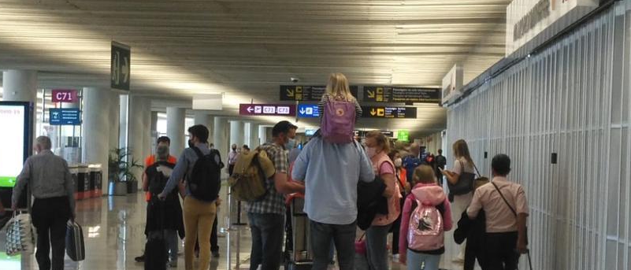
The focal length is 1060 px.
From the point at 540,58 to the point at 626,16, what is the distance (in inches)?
152

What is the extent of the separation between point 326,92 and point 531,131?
3458 millimetres

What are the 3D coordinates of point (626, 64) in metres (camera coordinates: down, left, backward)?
(-0.48, -2.11, -7.33)

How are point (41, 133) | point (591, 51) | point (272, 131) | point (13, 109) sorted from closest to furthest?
1. point (591, 51)
2. point (272, 131)
3. point (13, 109)
4. point (41, 133)

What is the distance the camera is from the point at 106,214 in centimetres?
2623

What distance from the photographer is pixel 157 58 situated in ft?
78.9

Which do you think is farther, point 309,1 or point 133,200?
point 133,200

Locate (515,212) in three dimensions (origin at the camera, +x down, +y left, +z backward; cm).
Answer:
(68, -173, -925)

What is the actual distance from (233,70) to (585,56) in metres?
19.2

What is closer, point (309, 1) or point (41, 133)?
point (309, 1)

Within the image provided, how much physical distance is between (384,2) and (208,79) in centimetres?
1742

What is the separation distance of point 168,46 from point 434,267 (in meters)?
12.9

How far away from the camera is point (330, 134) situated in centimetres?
886

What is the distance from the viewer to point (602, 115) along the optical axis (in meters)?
8.10

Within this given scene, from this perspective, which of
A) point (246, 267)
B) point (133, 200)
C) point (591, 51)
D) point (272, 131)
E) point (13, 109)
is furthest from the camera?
point (133, 200)

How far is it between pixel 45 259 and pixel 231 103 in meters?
33.3

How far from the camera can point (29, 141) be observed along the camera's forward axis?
19.9 m

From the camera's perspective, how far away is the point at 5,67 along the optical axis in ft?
90.2

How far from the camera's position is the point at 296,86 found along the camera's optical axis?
30414 mm

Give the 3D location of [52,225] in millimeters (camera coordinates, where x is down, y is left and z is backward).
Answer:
(1002, 2912, -11591)

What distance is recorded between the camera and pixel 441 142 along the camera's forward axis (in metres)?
69.7

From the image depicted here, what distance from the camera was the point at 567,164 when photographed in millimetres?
9380

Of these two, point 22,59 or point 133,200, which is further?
point 133,200
